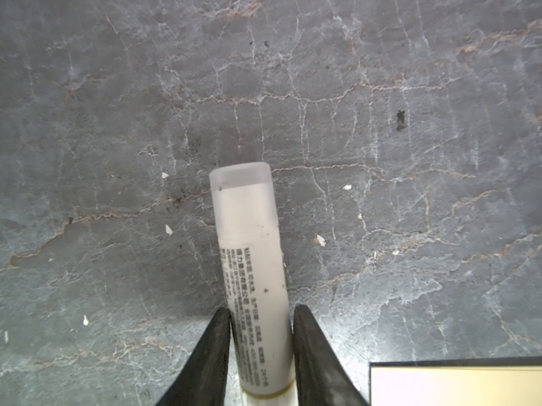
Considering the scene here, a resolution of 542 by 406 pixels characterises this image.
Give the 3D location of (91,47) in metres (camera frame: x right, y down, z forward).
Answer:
(-0.085, -0.069, 0.101)

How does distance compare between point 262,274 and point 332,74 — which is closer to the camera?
point 262,274

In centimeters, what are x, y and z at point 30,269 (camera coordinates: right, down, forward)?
(-11.6, 3.0, 10.6)

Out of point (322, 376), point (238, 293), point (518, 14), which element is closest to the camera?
point (322, 376)

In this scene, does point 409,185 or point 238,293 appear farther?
point 409,185

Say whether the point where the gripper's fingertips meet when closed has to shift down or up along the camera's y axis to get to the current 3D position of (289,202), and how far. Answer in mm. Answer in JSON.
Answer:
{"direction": "up", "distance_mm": 47}

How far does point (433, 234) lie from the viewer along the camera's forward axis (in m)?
0.112

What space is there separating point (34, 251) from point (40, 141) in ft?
0.163

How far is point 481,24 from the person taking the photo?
0.107m

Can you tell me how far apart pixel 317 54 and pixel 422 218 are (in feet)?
0.289

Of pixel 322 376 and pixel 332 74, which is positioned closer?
pixel 322 376

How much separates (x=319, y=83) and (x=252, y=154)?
44 mm

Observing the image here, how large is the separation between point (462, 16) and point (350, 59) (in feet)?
0.182

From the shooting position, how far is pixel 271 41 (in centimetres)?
10.4

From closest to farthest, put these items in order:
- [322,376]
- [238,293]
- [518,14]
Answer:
[322,376]
[238,293]
[518,14]

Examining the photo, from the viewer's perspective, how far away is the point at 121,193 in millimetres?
106

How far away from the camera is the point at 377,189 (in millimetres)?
110

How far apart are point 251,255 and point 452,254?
9.8 cm

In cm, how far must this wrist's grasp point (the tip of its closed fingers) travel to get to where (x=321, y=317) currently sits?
3.3

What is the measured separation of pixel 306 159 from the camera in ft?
0.353

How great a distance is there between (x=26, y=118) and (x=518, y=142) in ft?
0.768

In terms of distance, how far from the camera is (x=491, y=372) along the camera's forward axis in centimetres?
11.7

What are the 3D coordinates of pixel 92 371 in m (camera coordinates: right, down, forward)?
(-0.087, 0.076, 0.110)

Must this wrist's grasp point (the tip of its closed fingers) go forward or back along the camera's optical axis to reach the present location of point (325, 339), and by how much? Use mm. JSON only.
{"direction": "back", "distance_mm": 18}

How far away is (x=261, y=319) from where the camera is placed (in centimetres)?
8.5

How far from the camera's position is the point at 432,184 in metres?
0.110

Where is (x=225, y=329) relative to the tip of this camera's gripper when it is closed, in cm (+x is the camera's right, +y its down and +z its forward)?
(-1.2, -0.4, -1.3)
